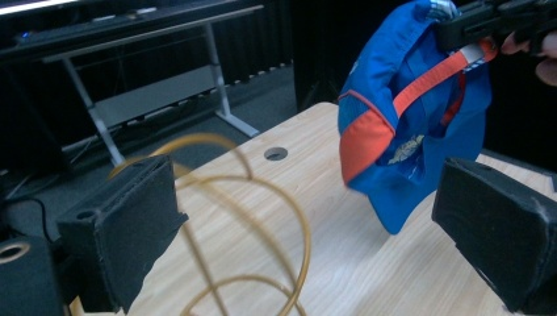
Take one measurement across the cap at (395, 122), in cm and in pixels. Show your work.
True span ~ 15.6 cm
Opposite edges: (342, 176), (474, 44)
Span in pixels = sqrt((474 - 342)**2 + (176 - 44)**2) = 187 px
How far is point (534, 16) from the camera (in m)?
0.20
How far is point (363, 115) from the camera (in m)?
0.23
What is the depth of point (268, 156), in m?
0.59
